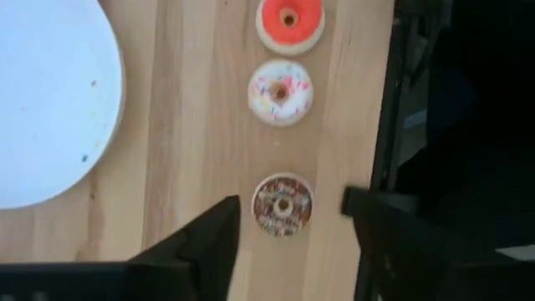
Input: Which of the tiny blue-sprinkled donut at (280, 92) or the tiny brown donut at (282, 205) survives longer if the picture is cropped downward from its top?
Output: the tiny brown donut
Input: Would a gripper starting at the left edge of the image have less or more risk of hitting the white plate at (50, 99) than one at the right edge?
Output: more
Input: If a scanner read this picture from top to bottom, which of the tiny blue-sprinkled donut at (280, 92) or the tiny brown donut at (282, 205) would get scanned last?
Output: the tiny brown donut
